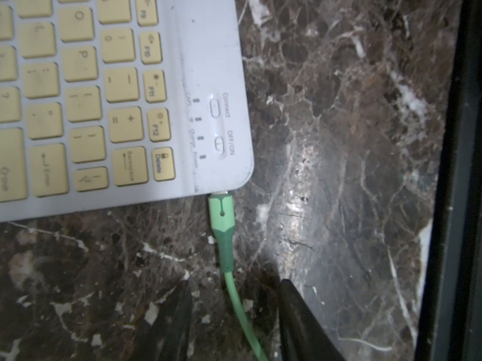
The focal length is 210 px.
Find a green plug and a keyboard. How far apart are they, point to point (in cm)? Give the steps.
Green plug: at (220, 202), depth: about 9.5 cm
Keyboard: at (89, 94), depth: about 9.4 cm
Gap across the image: about 7.3 cm
Depth gap = 9.5 - 9.4 = 0.1 cm
Straight-line distance = sqrt(gap across the image^2 + depth gap^2) = sqrt(7.3^2 + 0.1^2) = 7.3 cm
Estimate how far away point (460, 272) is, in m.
0.107
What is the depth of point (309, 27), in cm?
10.7
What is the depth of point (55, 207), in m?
0.092
